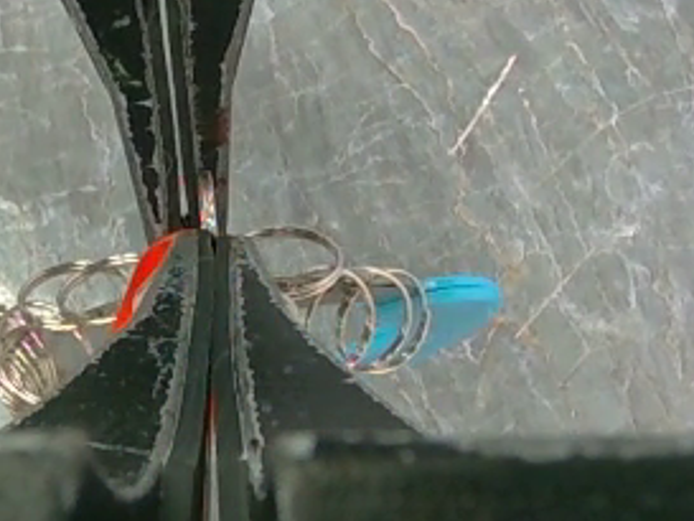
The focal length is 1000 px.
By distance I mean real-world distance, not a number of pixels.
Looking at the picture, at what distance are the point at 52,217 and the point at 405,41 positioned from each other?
0.631ft

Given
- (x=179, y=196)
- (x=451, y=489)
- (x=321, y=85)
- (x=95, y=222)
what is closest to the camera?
(x=451, y=489)

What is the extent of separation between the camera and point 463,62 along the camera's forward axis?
1.615 feet

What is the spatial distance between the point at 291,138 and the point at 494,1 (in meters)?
0.14

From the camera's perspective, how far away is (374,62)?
48.1cm

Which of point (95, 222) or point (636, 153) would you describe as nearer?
point (95, 222)

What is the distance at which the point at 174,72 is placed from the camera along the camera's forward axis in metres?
0.14

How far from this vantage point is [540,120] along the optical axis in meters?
0.49

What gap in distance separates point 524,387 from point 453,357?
0.109 ft

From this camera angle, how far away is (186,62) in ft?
0.46

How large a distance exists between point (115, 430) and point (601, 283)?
414mm

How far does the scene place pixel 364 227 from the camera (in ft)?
1.49

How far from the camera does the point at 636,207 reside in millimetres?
490

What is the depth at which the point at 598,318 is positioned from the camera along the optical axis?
468mm

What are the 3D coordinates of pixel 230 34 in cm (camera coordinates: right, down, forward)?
(-1.7, -3.2, 13.9)

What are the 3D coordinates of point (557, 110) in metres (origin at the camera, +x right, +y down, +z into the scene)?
(0.102, -0.074, 0.496)

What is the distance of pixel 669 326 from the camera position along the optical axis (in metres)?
0.47

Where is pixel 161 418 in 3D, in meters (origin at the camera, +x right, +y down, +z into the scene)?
(-0.016, 0.013, 0.085)

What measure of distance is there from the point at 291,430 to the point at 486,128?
1.361 ft

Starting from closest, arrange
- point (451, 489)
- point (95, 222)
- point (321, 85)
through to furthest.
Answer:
point (451, 489) → point (95, 222) → point (321, 85)

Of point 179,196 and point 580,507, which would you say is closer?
point 580,507

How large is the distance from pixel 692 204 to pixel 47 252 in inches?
11.97

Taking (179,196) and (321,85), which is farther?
(321,85)
